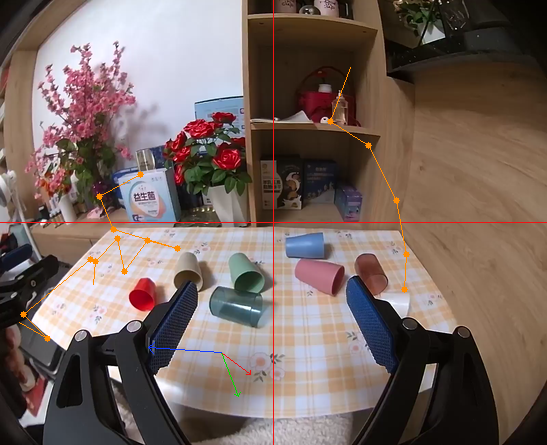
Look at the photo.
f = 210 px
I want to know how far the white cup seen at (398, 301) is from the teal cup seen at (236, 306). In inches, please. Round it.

about 13 inches

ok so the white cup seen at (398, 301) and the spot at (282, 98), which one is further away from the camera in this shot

the spot at (282, 98)

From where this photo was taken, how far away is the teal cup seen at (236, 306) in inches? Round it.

about 15 inches

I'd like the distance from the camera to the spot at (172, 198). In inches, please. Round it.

about 32 inches

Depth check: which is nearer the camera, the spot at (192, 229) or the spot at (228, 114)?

the spot at (228, 114)

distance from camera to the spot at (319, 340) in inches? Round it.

about 14 inches

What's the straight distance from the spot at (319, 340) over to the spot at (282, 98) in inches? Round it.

about 36 inches

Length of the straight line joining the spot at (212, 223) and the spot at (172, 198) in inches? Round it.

about 8 inches

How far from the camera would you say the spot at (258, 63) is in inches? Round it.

about 26 inches

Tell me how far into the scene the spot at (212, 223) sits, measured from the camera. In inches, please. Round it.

about 34 inches

